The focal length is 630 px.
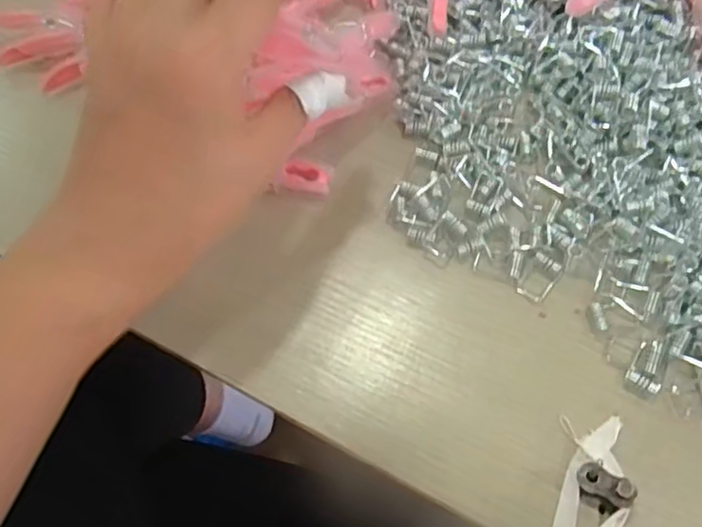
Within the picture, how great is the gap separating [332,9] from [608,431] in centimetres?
28.0

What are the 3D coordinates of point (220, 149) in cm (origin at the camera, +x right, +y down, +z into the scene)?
(-4.5, -4.0, 23.0)

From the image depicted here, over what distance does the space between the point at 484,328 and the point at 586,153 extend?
4.19 inches

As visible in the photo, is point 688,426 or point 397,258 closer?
point 688,426

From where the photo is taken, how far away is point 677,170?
299mm

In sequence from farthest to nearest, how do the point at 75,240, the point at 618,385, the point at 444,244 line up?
the point at 444,244 → the point at 618,385 → the point at 75,240

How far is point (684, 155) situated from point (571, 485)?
0.173m

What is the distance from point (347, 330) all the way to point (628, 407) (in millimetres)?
126

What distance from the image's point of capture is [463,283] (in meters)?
0.295

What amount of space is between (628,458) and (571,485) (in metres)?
0.028

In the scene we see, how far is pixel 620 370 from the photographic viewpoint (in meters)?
0.266

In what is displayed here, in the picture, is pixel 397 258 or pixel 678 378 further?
pixel 397 258

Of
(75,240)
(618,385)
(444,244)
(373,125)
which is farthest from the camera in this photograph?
(373,125)

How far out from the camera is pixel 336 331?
28.4cm

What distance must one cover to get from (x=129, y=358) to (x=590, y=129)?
34.2cm

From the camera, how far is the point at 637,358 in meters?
0.267

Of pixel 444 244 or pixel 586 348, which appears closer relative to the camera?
pixel 586 348

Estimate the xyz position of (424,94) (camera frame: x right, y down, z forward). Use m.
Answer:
(0.040, -0.090, 0.335)

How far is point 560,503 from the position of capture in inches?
9.56

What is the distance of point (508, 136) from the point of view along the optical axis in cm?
32.3

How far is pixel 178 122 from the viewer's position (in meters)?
0.220

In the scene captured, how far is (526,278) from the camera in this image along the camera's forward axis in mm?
291

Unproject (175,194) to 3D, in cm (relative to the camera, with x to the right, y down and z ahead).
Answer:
(-6.1, -2.4, 22.9)
